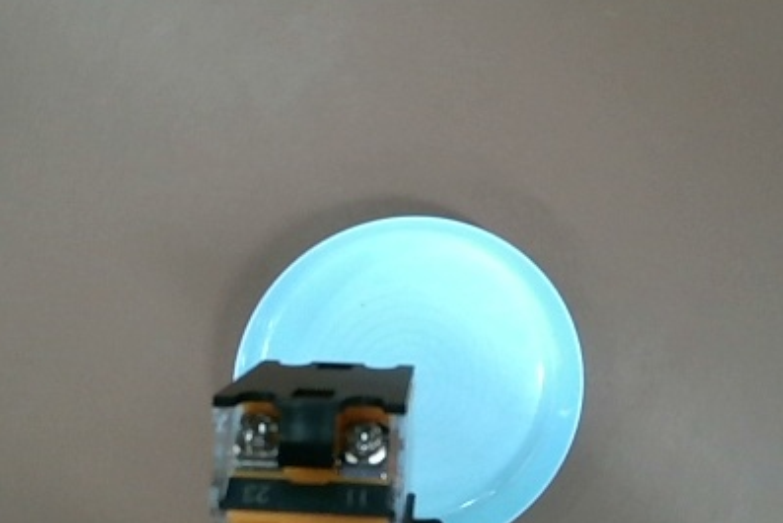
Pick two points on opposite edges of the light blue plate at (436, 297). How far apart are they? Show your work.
Actual size ≈ 17.8 cm
Edges: (306, 255), (562, 458)
Size in pixels = √((562 − 306)² + (458 − 255)²) = 327 px
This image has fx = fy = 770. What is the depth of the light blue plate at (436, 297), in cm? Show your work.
Depth = focal length × actual size / size in pixels = 770 × 17.8 / 327 = 41.9 cm
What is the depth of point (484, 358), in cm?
41.5
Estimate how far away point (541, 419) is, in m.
0.42
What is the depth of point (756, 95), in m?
0.41
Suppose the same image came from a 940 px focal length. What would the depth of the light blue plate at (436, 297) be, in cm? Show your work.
Depth = focal length × actual size / size in pixels = 940 × 17.8 / 327 = 51.2 cm
